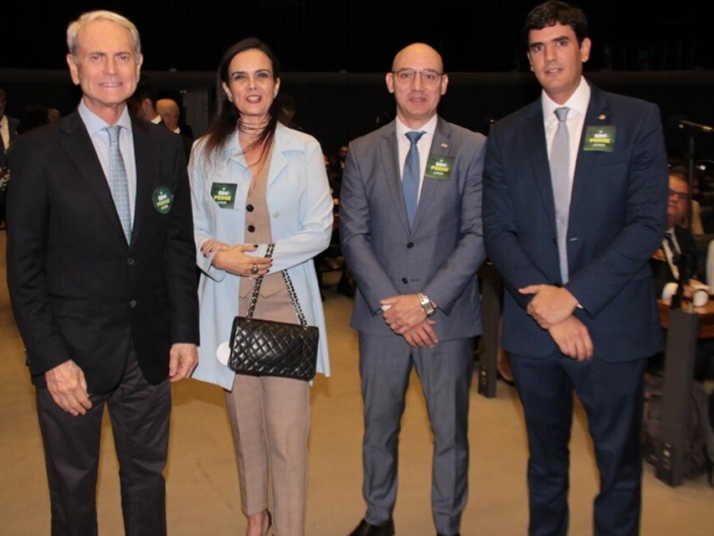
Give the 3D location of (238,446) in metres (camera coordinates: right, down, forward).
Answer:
(-0.41, 0.62, 2.99)

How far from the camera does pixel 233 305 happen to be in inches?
113

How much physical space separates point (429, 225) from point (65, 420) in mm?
1312

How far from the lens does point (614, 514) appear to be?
2632 millimetres

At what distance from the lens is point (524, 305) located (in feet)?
8.67

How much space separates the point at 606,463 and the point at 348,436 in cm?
183

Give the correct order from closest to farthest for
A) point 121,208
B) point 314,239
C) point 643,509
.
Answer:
point 121,208, point 314,239, point 643,509

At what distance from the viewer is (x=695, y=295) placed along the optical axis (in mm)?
3718

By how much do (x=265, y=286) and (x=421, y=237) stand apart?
0.55 m

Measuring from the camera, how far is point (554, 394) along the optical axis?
2.69 m

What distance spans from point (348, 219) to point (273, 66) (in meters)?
0.59

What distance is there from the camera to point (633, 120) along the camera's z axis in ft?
8.25

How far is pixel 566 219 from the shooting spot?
2.58 meters

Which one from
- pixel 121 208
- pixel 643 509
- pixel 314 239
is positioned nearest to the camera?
pixel 121 208

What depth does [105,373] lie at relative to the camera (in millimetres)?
2383

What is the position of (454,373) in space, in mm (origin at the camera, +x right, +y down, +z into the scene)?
(340, 367, 2965)

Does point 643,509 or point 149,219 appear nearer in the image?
point 149,219

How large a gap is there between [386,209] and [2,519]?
196 centimetres

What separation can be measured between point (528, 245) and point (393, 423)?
84 cm

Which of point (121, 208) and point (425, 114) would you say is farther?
point (425, 114)

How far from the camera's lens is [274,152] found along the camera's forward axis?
284 centimetres

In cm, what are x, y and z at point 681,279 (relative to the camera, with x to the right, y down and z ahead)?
(141, 5, 369)
